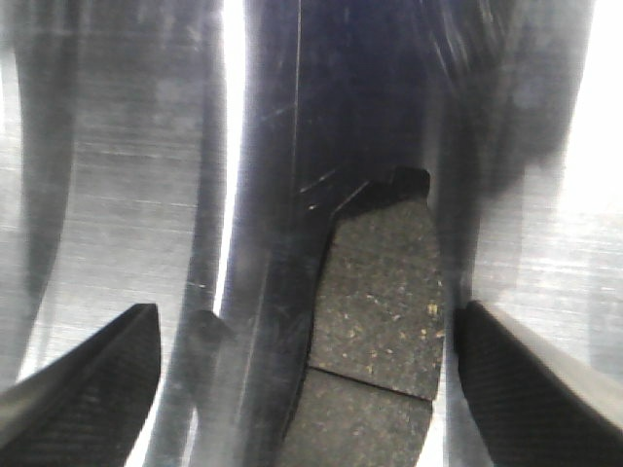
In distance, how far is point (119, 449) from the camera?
95 mm

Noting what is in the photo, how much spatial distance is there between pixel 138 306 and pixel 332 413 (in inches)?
2.16

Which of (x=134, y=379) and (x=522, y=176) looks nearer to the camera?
(x=134, y=379)

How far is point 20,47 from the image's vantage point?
146 mm

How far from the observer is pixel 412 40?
133mm

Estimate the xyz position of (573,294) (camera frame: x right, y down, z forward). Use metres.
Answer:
(0.070, 0.021, 0.129)

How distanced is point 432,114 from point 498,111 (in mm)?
17

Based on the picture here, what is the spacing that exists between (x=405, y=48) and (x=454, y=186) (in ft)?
0.133

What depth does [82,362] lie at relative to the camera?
8.5 centimetres

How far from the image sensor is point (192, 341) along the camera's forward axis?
14.3 cm

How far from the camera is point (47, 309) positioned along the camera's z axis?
148 mm

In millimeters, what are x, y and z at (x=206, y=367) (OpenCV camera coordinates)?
(-31, 44, 142)

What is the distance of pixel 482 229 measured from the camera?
5.20 inches

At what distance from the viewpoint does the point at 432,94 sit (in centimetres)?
13.3

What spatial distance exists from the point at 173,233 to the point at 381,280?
63 mm

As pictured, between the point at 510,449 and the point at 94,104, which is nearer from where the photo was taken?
the point at 510,449

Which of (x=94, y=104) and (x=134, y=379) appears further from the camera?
(x=94, y=104)

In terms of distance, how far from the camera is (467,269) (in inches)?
5.24

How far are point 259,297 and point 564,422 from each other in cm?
8.4

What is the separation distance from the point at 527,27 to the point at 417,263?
70 millimetres

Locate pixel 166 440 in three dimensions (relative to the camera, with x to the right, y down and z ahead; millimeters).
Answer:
(-43, 66, 144)
